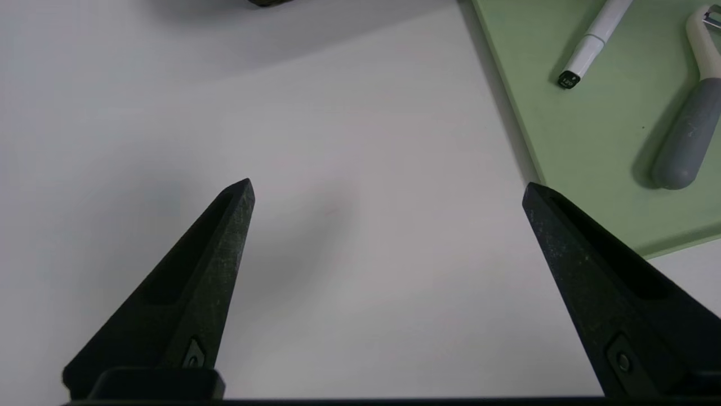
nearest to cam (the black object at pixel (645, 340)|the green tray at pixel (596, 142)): The black object.
